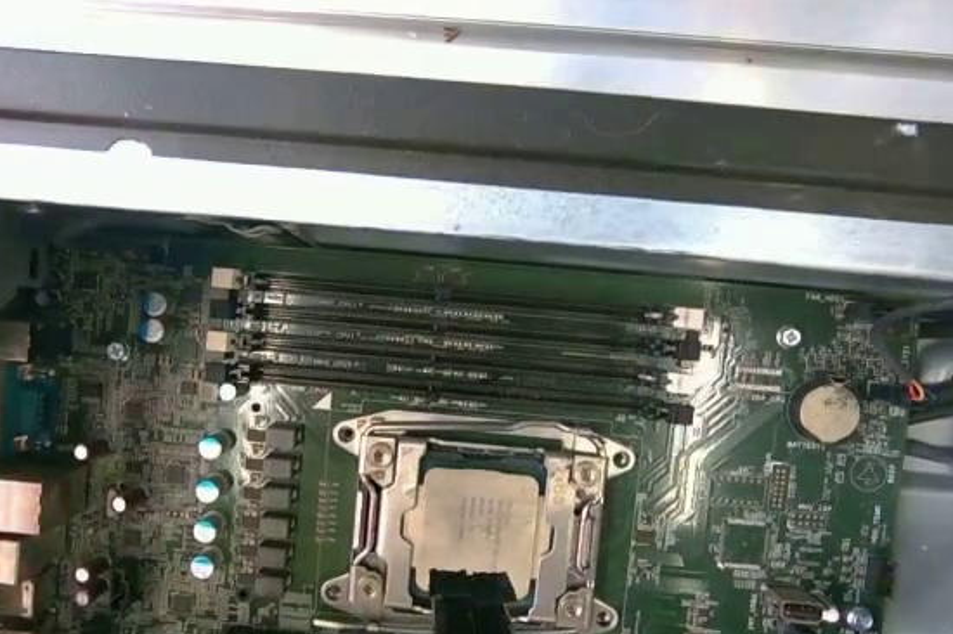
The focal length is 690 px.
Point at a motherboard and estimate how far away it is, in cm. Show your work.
Location: (293, 433)
Edges: (41, 495), (899, 470)
Apparent span = sqrt((899 - 41)**2 + (495 - 470)**2) = 858 px
Physical span ~ 28.8 cm
Distance = focal length * physical span / apparent span = 690 * 28.8 / 858 = 23.2 cm
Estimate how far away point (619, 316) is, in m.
0.232
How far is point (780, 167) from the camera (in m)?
0.083
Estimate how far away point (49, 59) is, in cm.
8.5
